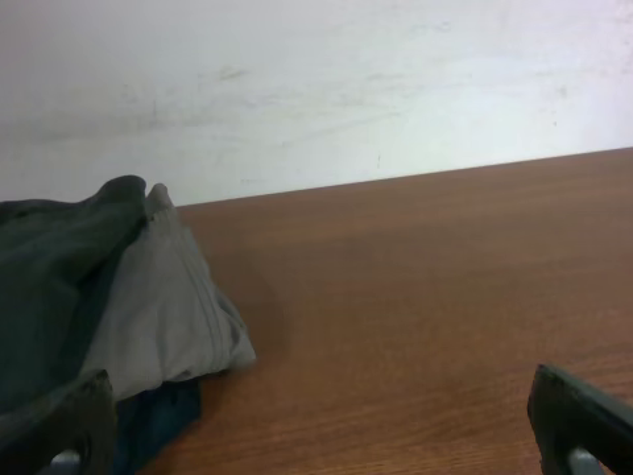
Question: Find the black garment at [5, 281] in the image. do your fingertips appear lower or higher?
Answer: lower

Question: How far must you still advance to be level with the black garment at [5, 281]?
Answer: 12.9 cm

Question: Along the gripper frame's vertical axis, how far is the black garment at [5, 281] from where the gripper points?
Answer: 5.3 cm down

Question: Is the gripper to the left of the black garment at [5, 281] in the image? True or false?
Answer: false

